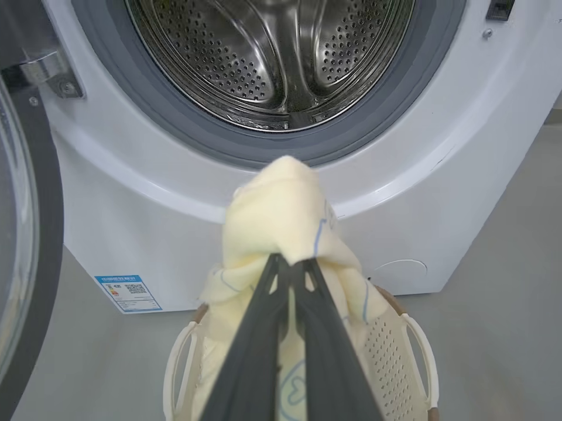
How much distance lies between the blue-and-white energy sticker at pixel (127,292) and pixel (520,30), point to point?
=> 579 millimeters
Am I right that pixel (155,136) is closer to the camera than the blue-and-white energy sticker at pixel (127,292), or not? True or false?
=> true
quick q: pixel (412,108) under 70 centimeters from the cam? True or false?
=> true
